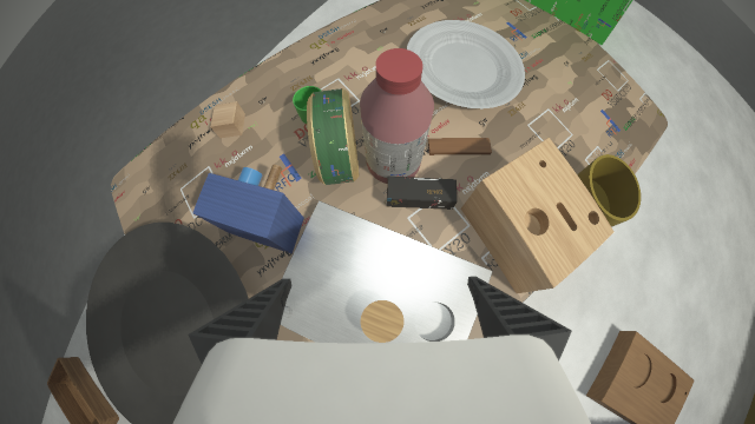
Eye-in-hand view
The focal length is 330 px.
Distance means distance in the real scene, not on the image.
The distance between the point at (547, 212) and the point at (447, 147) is 0.129 metres.
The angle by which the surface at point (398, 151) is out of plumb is 0°.
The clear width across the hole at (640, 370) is 0.036 metres.
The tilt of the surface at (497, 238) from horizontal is 90°.
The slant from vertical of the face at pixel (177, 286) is 90°.
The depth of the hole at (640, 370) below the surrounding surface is 0.003 metres.
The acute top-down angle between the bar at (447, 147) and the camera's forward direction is 89°.
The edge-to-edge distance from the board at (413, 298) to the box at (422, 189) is 0.023 metres.
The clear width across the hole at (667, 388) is 0.034 metres.
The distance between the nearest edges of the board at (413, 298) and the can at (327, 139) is 0.016 metres.
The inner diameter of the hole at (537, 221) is 0.022 metres.
